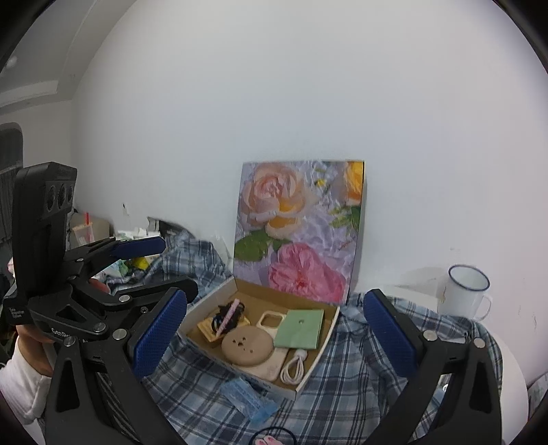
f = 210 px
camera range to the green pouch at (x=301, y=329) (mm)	322
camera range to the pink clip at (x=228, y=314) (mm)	348
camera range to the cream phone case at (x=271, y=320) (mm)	374
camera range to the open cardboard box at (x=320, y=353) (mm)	256
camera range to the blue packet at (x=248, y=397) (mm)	198
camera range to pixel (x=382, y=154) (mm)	393
